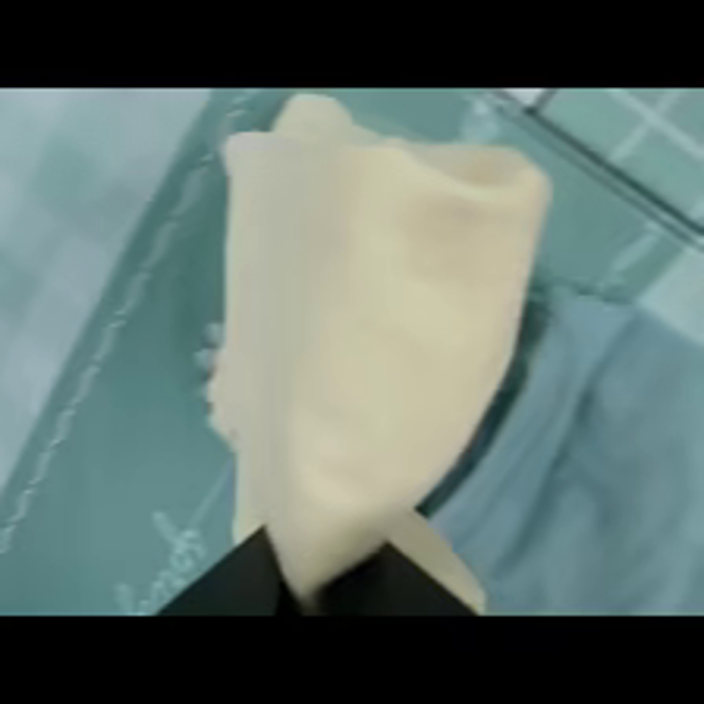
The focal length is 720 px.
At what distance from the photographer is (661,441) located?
1.317 feet

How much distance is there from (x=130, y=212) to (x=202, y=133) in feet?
0.222

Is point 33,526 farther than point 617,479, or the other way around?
point 33,526

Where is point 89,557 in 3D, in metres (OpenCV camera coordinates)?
(-0.155, 0.118, 0.515)

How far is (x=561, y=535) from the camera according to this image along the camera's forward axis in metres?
0.431

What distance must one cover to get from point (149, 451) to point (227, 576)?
0.347 meters

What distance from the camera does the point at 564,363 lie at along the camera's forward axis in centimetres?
40.2

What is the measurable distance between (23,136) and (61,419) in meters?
0.185

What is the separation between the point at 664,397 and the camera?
0.396 metres

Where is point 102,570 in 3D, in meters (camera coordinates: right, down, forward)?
(-0.146, 0.127, 0.515)

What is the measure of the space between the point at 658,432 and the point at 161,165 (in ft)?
1.071

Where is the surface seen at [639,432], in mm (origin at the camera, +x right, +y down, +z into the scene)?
(187, 22, 404)

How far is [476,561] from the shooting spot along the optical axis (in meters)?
0.438

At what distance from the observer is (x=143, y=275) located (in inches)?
17.98

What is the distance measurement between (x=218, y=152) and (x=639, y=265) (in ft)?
0.803

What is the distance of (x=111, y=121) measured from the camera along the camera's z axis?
0.437 metres

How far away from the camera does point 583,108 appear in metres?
0.376

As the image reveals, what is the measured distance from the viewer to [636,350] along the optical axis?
0.396 meters

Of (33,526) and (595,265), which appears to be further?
(33,526)

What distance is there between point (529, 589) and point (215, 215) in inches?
11.69

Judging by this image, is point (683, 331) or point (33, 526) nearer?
point (683, 331)
